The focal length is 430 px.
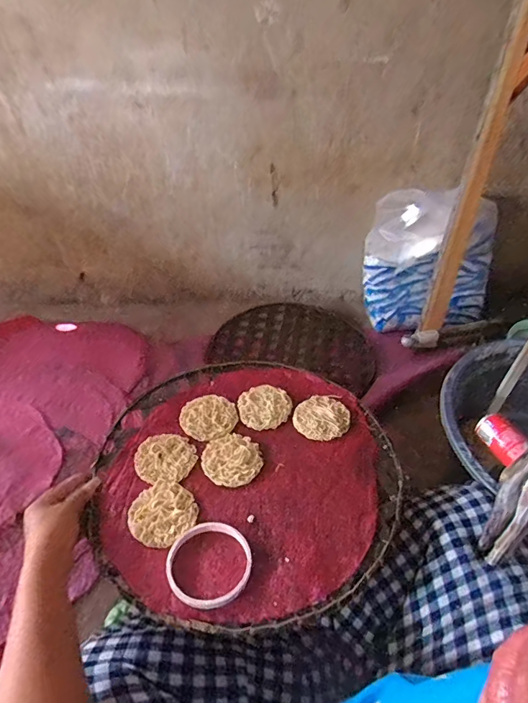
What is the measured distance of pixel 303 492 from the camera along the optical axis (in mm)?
531

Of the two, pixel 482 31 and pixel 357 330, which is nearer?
pixel 482 31

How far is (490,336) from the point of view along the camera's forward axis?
103.1cm

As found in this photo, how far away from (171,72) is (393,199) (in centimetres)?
50.5

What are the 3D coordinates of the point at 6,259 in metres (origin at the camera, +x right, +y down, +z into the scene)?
(-0.651, -0.233, 1.140)

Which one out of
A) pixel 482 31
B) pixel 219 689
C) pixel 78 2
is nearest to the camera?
pixel 219 689

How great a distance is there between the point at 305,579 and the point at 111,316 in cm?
95.1

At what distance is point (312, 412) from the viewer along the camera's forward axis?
1.996 feet

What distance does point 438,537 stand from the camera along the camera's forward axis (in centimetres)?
50.6

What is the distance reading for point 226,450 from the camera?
0.570 m

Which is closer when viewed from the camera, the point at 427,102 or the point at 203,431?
the point at 203,431

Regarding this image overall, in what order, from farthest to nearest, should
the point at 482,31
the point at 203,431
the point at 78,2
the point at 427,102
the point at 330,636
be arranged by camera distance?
the point at 427,102
the point at 78,2
the point at 482,31
the point at 203,431
the point at 330,636

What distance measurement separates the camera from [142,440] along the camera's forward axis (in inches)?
23.55

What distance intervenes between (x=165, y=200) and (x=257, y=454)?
703mm

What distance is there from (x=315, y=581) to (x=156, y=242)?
0.880 meters

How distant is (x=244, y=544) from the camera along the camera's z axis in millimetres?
479

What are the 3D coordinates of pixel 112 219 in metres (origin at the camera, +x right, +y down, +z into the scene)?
(-0.359, -0.313, 1.061)

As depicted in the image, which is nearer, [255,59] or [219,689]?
[219,689]

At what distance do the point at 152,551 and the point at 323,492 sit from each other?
207 mm

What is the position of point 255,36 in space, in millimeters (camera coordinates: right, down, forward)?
(-14, -582, 823)

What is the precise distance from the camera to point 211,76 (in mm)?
855

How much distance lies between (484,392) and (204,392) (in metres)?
0.485

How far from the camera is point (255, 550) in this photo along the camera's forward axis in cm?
47.6
